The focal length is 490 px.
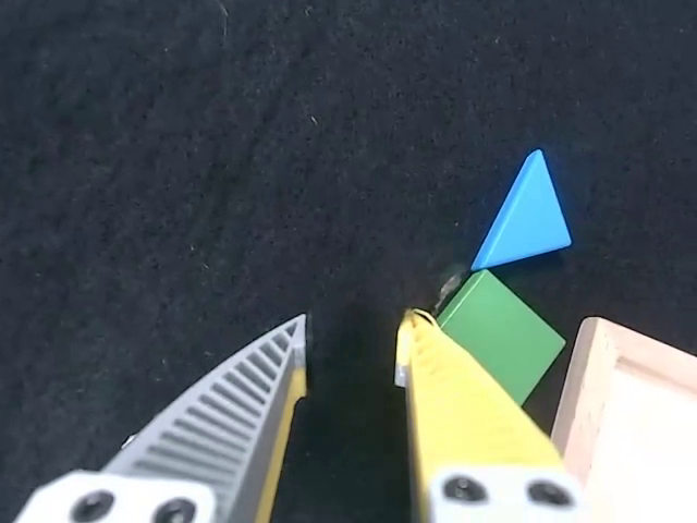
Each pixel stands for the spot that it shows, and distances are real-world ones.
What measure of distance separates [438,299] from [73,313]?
0.11 meters

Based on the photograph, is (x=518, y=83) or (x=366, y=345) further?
(x=518, y=83)

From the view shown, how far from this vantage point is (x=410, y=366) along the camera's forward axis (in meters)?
0.12

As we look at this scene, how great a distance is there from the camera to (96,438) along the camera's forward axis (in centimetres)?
13.5

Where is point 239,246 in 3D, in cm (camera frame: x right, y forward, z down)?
(-2.9, 14.9, -0.3)

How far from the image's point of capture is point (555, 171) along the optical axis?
6.63 inches

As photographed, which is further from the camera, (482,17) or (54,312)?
(482,17)

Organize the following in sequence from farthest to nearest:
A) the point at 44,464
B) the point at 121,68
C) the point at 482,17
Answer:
the point at 482,17, the point at 121,68, the point at 44,464

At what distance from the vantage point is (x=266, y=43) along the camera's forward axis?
6.35 inches

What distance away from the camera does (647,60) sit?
181mm

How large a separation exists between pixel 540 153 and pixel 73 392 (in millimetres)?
157

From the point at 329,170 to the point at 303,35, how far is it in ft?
0.15

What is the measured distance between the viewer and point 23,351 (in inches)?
5.38

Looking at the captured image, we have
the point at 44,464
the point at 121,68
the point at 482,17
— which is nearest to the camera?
the point at 44,464

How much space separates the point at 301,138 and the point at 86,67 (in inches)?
2.69

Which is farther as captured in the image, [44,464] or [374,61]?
[374,61]

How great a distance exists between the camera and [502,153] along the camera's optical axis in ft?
0.55

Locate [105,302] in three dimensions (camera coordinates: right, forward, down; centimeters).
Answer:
(-6.6, 14.1, 1.3)

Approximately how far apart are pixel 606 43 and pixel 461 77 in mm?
58

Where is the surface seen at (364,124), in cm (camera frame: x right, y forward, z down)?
(0.9, 16.1, -4.2)

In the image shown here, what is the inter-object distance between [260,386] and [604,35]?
17.3cm

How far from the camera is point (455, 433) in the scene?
0.09 metres

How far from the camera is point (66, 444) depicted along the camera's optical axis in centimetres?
13.4
